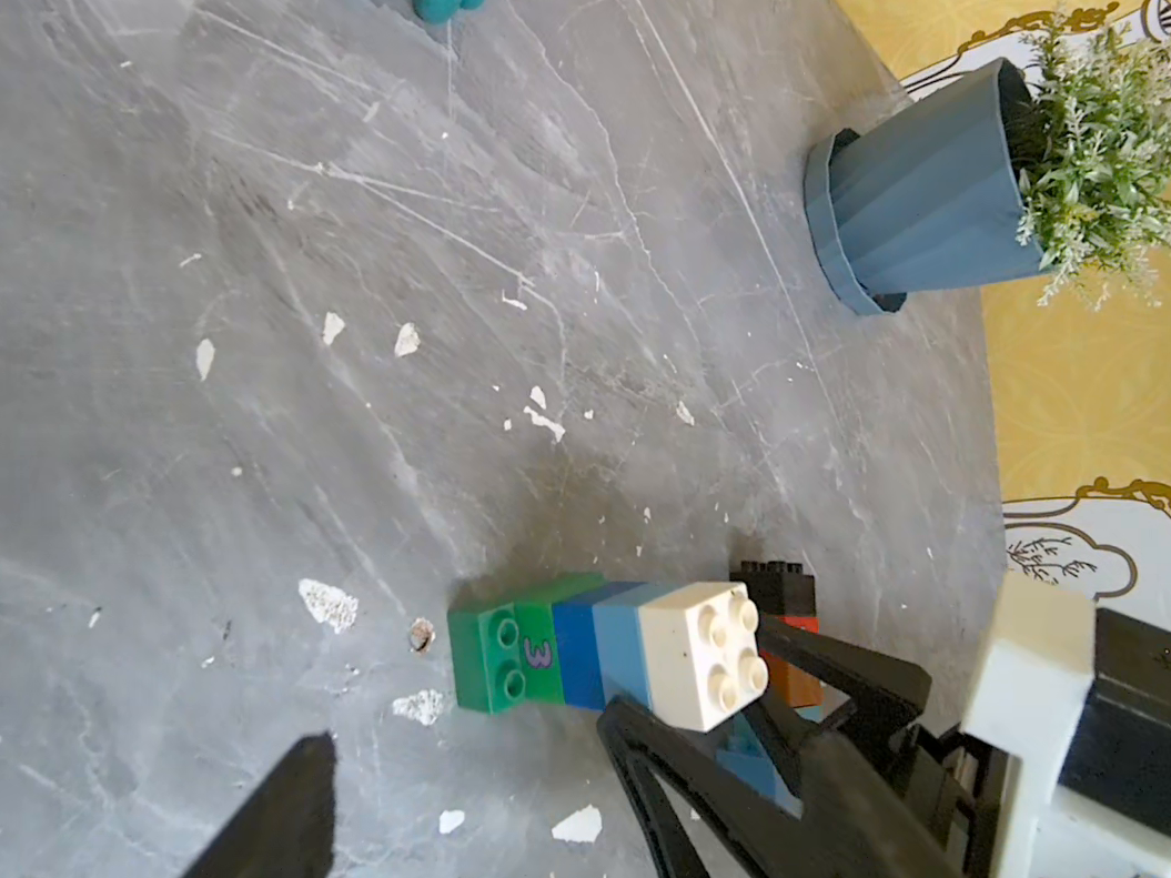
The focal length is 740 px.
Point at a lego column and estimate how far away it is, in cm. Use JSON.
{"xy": [622, 652], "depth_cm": 23.0}
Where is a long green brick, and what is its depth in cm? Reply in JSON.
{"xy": [500, 657], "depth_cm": 25.5}
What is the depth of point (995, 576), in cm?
66.2
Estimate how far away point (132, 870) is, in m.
0.19
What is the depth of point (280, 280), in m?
0.24
